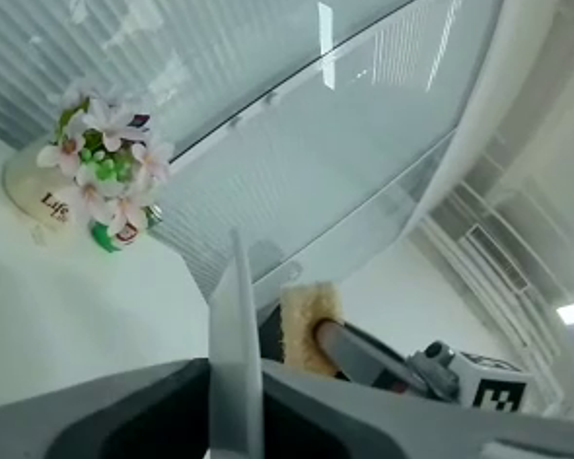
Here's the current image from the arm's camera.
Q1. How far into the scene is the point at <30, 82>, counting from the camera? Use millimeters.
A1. The depth is 292 mm.

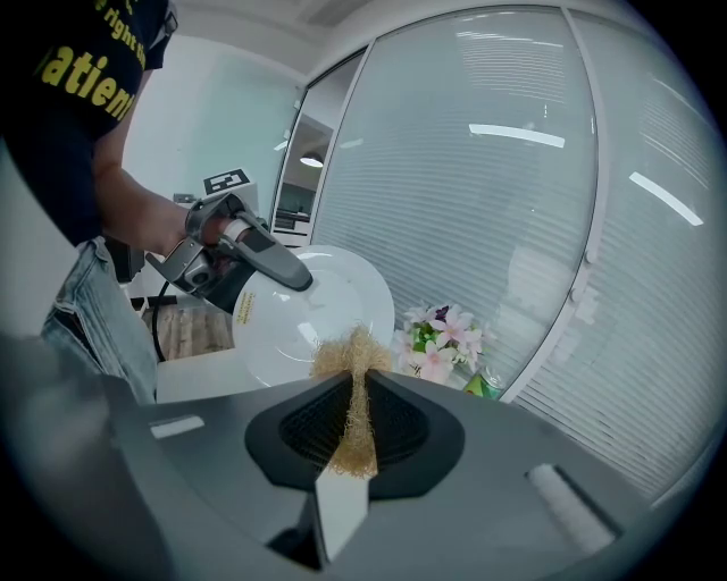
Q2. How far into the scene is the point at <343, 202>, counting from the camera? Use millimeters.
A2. The depth is 758 mm.

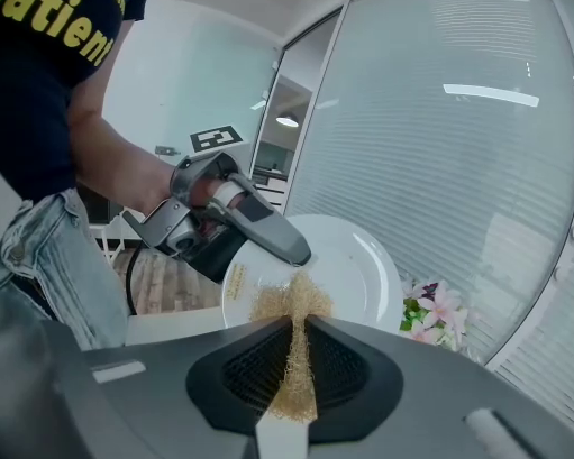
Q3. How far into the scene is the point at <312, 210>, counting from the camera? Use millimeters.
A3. The depth is 810 mm.

